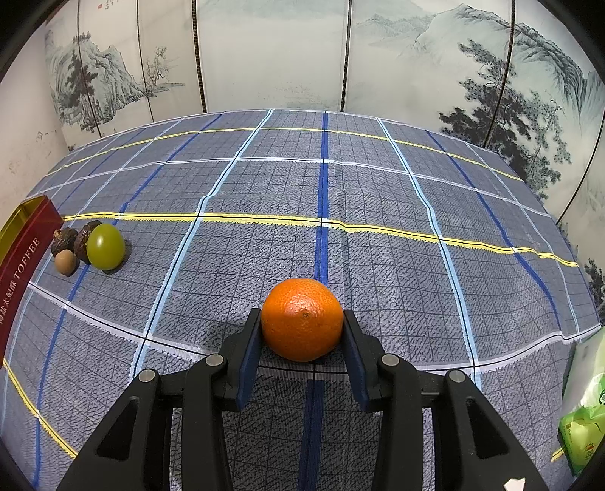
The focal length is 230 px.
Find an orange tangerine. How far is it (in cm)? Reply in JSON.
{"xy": [303, 319], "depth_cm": 9.5}
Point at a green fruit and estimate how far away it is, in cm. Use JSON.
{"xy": [105, 246], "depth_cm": 12.8}
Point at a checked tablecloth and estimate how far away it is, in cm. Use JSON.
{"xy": [378, 246], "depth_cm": 16.3}
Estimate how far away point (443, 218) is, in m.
0.19
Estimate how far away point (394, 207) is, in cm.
19.4
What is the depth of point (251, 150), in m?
0.26
